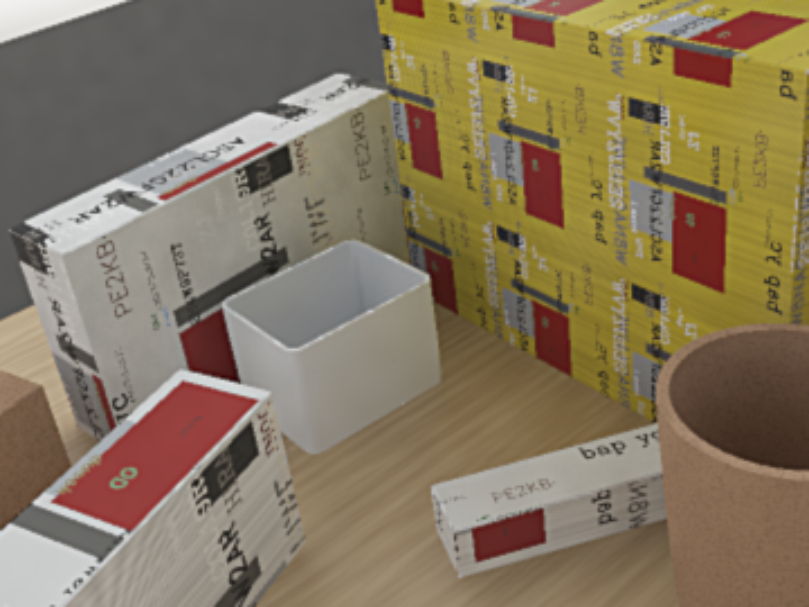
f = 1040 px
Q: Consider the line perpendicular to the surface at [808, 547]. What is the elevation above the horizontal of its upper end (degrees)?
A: 4
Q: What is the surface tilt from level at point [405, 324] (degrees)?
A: 90
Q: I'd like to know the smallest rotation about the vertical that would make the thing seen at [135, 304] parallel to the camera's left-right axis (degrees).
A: 47
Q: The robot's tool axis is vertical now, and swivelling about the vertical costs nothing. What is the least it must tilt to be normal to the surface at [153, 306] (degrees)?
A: 90
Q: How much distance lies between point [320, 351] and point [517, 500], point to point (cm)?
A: 11
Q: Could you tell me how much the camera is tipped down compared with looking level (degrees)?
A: 31
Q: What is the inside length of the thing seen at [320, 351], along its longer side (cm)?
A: 8
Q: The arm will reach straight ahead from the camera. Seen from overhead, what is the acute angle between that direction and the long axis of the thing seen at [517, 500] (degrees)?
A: 78
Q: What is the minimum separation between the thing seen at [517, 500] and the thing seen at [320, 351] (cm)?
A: 7
